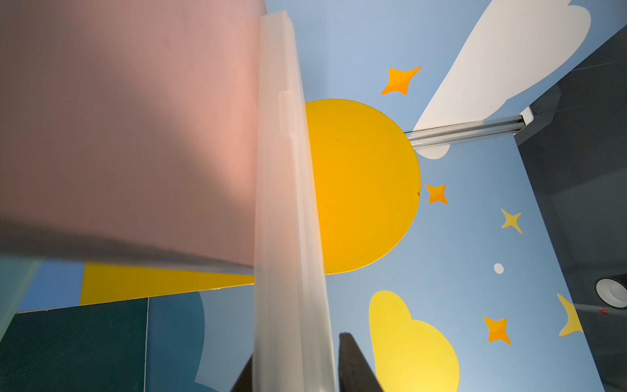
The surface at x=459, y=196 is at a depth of 546 mm.
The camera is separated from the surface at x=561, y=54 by 375 mm.
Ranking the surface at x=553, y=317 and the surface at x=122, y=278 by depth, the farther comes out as the surface at x=553, y=317.
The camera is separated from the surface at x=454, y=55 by 354 mm.
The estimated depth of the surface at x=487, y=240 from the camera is 518 mm.
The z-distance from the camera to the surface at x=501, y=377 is 460 mm.
